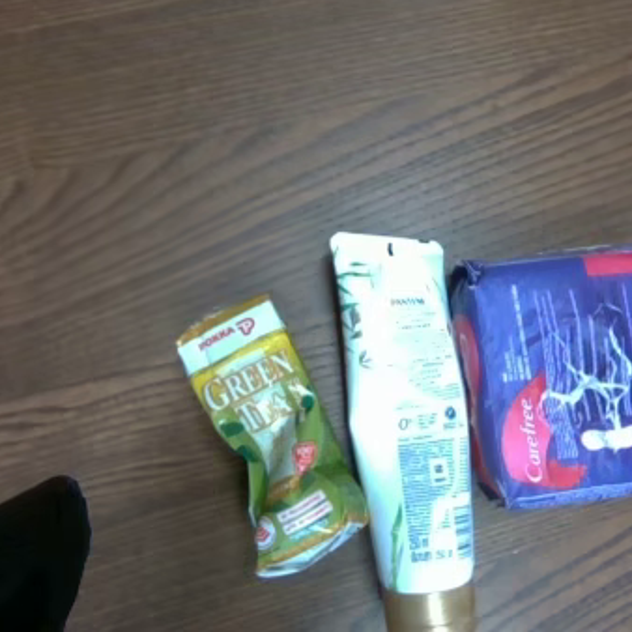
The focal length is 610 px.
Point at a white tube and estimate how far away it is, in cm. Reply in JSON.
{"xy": [406, 404], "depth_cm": 31.7}
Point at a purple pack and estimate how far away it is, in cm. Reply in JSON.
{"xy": [589, 434], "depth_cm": 30.6}
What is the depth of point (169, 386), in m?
0.34
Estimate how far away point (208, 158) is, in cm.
36.1
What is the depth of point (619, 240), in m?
0.39
